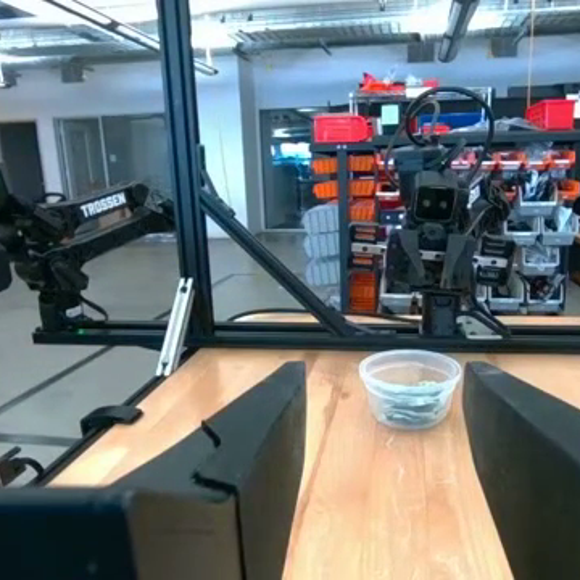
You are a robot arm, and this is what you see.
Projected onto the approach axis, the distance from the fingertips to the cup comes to 33.8 centimeters.
